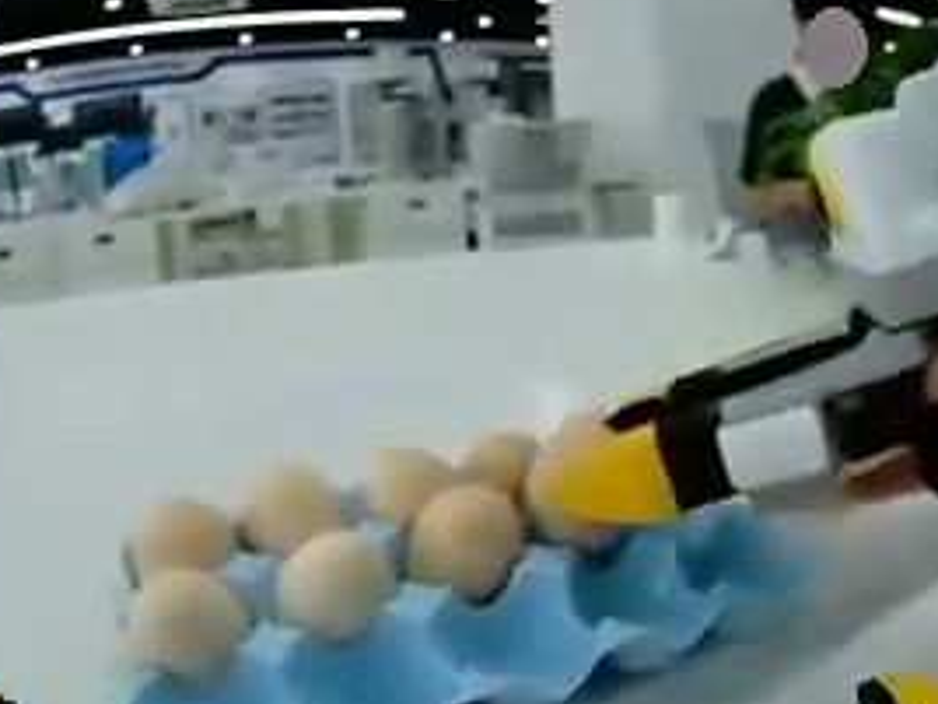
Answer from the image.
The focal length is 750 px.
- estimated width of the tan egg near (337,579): 3 cm
